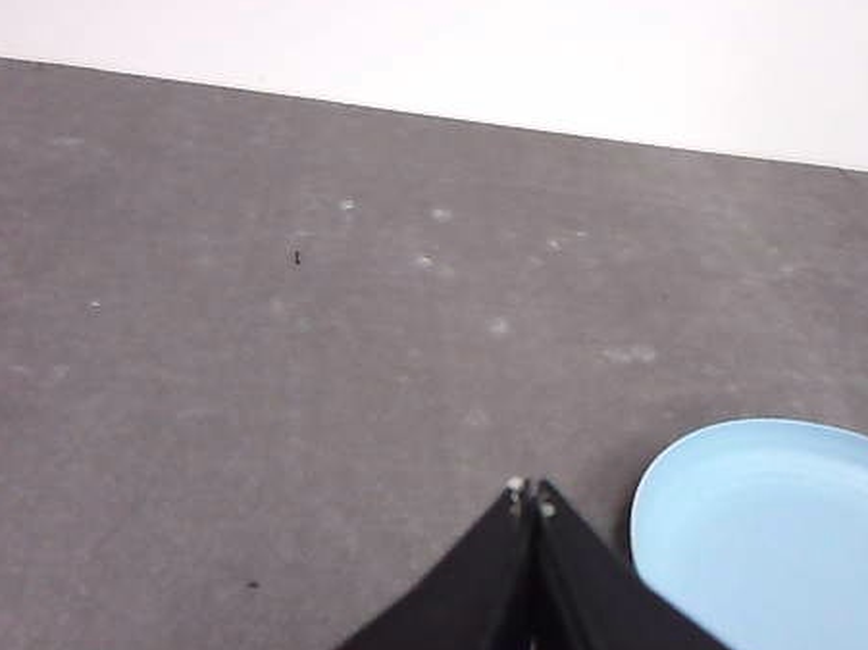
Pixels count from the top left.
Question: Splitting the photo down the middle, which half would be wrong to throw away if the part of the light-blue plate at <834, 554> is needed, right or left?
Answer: right

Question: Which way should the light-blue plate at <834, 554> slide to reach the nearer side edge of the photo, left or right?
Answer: right

